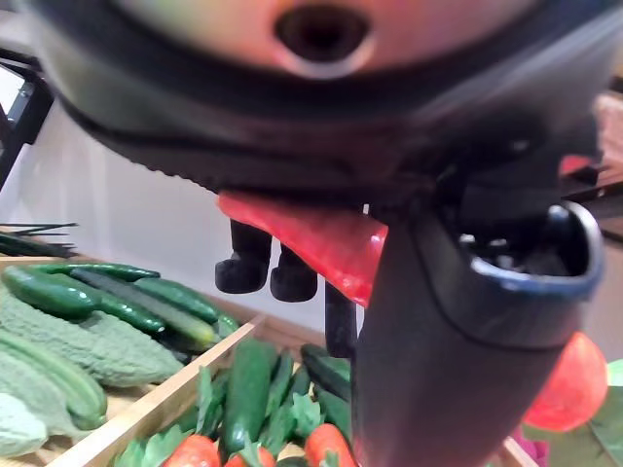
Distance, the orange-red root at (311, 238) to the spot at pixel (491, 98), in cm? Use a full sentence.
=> In the real scene, the orange-red root at (311, 238) and the spot at pixel (491, 98) are separated by 5 cm, point to point.
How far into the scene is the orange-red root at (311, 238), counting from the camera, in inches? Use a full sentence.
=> The depth of the orange-red root at (311, 238) is 3 in.
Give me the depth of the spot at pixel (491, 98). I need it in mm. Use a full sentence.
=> The distance between the lens and the spot at pixel (491, 98) is 40 mm.
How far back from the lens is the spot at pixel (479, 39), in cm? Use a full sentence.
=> From the viewpoint of this photo, the spot at pixel (479, 39) is 4 cm away.
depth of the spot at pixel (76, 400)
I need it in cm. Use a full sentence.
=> The range from the camera to the spot at pixel (76, 400) is 25 cm.
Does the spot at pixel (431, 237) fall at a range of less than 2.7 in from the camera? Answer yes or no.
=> Yes.
